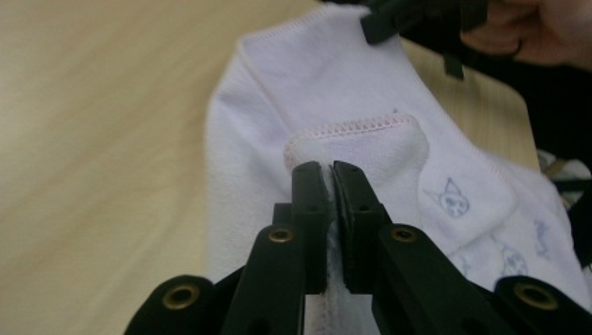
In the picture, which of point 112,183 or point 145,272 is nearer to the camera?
point 145,272

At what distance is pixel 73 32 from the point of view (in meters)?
0.22

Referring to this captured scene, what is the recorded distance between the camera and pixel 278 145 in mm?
175

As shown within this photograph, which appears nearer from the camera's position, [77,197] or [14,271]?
[14,271]

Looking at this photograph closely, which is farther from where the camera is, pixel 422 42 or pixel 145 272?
pixel 422 42

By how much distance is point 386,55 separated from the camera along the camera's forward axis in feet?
0.72

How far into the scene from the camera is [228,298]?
6.3 cm

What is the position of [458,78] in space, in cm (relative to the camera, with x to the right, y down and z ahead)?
(17.4, -9.5, 32.2)

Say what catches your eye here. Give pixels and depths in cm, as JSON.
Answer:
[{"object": "cloth", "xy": [335, 77], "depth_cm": 20.7}]

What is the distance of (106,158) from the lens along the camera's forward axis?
167 mm

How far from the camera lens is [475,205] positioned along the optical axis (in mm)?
183

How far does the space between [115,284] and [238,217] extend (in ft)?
0.20

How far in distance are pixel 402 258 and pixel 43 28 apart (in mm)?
283

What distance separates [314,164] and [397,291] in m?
0.06

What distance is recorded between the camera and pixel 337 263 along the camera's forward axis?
3.53 inches

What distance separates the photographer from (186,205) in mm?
162

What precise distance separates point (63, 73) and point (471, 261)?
0.28 m

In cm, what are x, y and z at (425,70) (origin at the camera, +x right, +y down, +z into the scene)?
(13.6, -10.2, 31.8)
